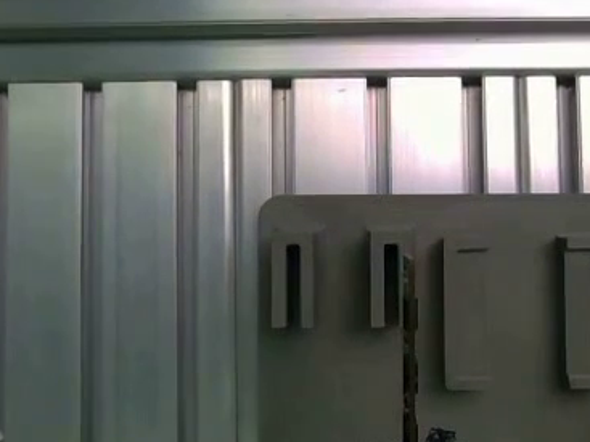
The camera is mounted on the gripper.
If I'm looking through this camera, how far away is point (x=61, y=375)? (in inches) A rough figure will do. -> 11 inches from the camera.
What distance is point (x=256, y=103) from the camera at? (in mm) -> Looks like 266 millimeters.
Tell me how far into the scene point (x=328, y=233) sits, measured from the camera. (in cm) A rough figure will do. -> It's roughly 26 centimeters from the lens.
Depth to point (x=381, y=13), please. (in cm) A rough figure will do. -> It's about 26 centimeters away.
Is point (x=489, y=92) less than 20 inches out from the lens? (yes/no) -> yes
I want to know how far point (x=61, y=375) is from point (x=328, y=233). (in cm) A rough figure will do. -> ~12 centimeters
